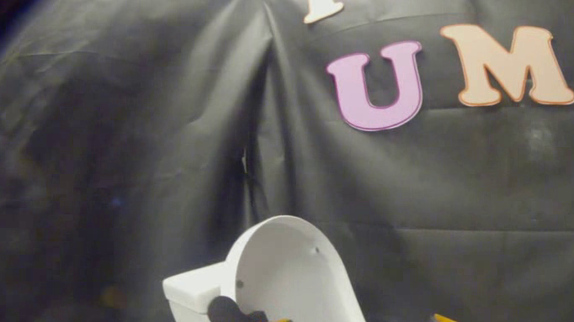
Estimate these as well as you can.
Distance from camera to the tank: does it exceed 0.2 metres? Write 1 for yes and 0 for no. Not visible? Then just say 'absent'.
Answer:
1
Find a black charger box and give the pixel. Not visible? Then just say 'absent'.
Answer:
absent
